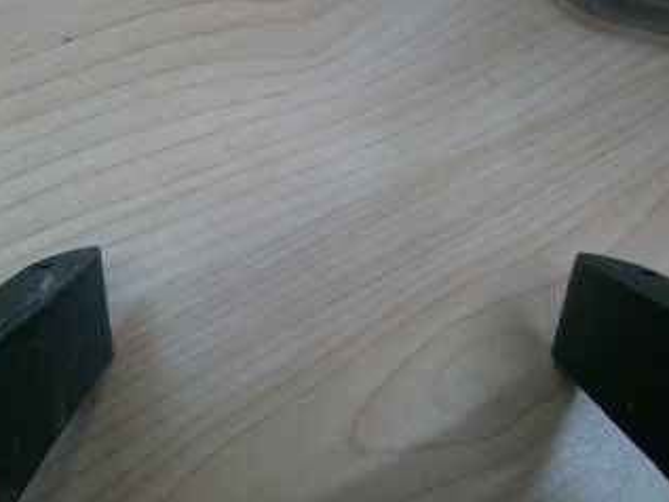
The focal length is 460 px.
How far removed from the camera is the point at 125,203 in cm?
10.7

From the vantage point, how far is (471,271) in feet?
0.356

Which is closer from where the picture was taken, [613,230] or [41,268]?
[41,268]

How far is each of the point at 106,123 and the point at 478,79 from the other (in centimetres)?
10.4

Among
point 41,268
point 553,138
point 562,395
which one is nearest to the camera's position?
point 41,268

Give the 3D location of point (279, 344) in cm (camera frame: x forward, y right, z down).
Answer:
(9.7, -1.2, 2.0)

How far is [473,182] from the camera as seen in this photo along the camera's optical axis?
0.119 meters

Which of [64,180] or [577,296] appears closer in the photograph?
[577,296]

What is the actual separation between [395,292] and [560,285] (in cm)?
3.8

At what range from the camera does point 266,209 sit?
11.0 cm

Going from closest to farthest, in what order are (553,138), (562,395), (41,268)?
(41,268) → (562,395) → (553,138)

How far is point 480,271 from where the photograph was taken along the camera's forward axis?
109 mm

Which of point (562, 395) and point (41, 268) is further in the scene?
point (562, 395)

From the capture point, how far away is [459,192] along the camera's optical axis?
0.117 meters

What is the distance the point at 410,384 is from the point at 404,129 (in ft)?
0.217

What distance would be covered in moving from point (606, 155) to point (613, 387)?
0.073 m

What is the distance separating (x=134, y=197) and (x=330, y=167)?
0.049 meters

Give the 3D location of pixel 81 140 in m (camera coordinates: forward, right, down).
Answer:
(0.113, -0.066, -0.029)

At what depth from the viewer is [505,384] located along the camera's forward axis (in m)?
0.098

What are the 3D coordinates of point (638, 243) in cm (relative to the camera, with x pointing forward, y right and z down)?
(11.6, 7.2, -0.2)

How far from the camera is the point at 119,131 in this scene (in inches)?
4.54

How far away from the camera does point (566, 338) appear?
91 millimetres

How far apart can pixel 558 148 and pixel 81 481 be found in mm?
135
